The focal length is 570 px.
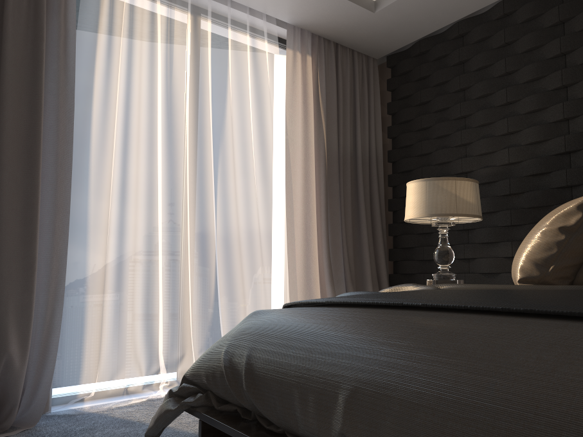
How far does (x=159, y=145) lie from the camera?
3.37 metres

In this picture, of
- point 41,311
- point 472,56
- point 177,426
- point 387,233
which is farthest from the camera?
point 387,233

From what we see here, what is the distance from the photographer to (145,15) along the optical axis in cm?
344

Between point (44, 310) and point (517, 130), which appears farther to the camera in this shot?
point (517, 130)

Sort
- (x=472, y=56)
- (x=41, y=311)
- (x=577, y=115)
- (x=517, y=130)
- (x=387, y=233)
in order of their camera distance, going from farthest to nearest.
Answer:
(x=387, y=233)
(x=472, y=56)
(x=517, y=130)
(x=577, y=115)
(x=41, y=311)

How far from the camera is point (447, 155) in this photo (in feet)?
13.0

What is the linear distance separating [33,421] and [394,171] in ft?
9.75

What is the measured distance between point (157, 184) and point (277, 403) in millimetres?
2123

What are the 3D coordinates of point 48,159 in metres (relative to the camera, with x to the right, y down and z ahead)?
(-1.20, -0.29, 2.96)

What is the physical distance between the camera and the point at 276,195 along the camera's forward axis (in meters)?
3.95

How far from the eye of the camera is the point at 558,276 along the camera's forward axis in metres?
1.97

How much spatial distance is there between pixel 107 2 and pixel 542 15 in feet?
8.48

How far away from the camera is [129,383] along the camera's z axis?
10.6 ft

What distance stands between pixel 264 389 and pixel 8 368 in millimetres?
1589

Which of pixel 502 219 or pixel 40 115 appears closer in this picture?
pixel 40 115

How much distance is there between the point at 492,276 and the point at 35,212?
8.74 feet

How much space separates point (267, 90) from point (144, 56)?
87 centimetres

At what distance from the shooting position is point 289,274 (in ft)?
13.0

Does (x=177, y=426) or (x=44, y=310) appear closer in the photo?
(x=177, y=426)

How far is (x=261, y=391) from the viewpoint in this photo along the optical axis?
155 centimetres

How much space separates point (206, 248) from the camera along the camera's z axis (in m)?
3.55

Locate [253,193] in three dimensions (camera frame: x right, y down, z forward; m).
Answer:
(-0.25, -0.17, 3.81)

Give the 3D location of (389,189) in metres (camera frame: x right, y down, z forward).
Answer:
(0.81, -0.24, 4.62)
